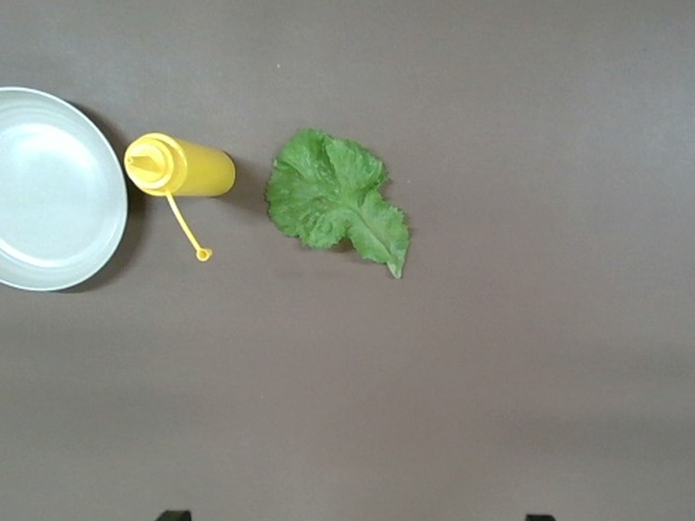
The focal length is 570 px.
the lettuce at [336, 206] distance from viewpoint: 566 mm
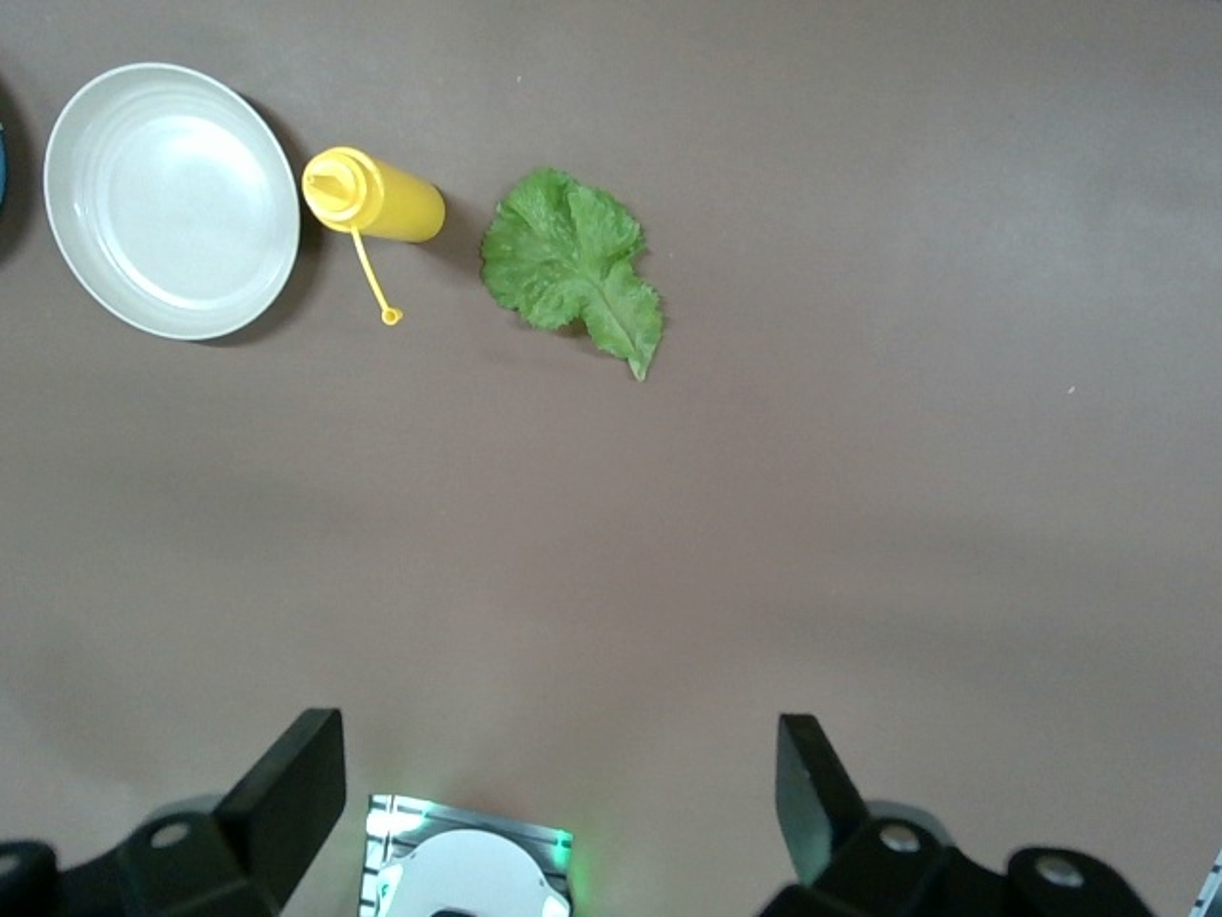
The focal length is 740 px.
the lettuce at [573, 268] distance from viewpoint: 559 mm
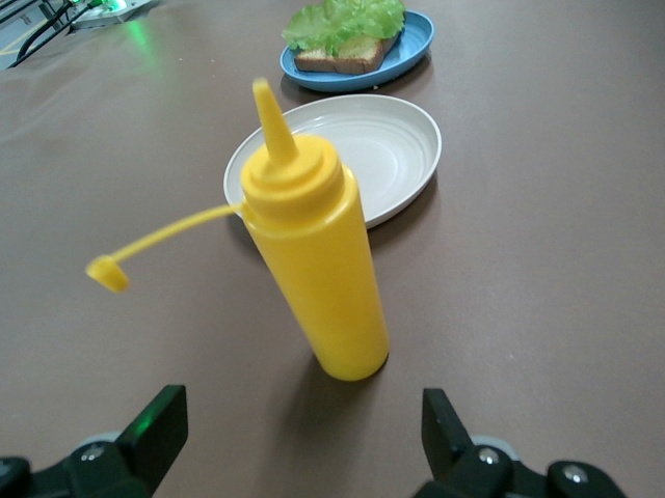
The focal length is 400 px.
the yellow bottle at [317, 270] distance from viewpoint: 161 mm
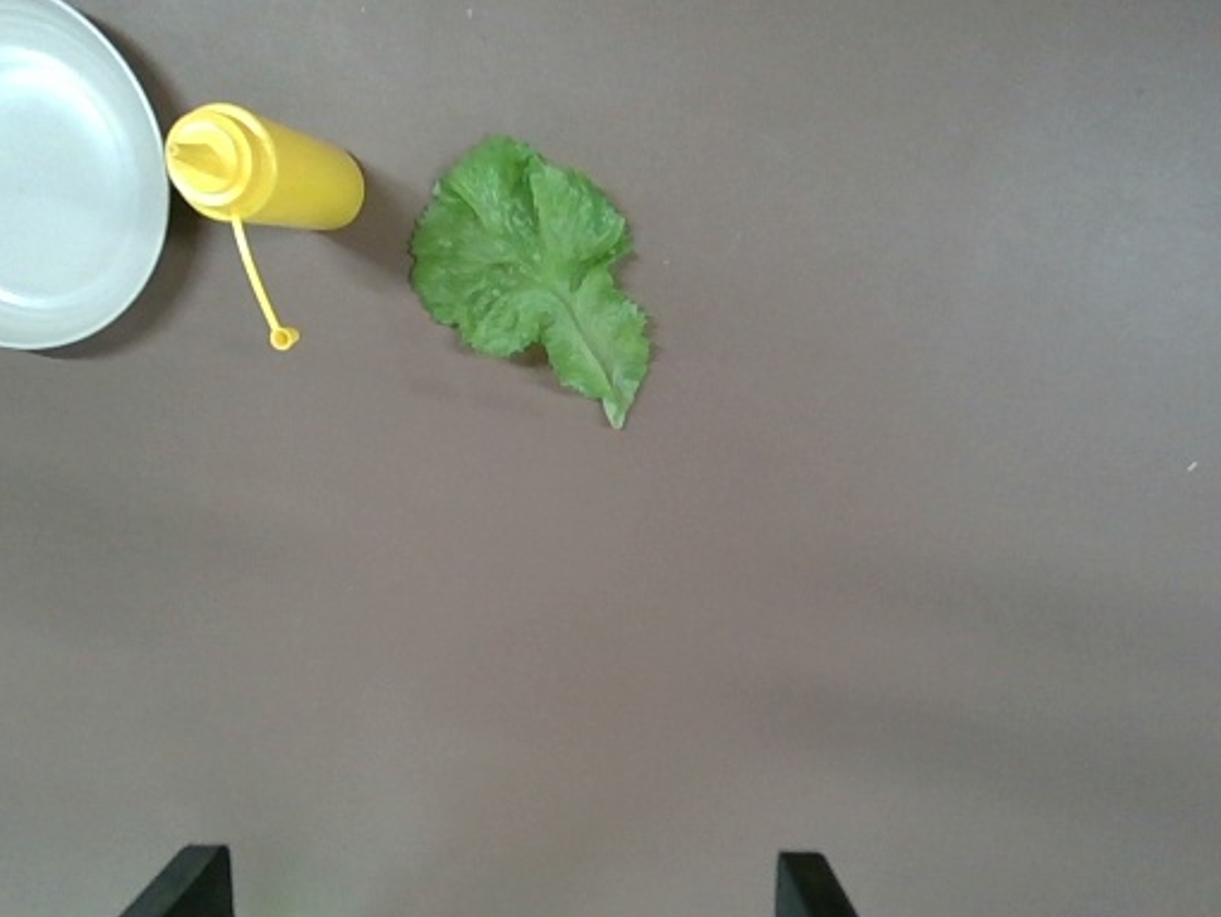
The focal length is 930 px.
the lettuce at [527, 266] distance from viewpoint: 522 mm
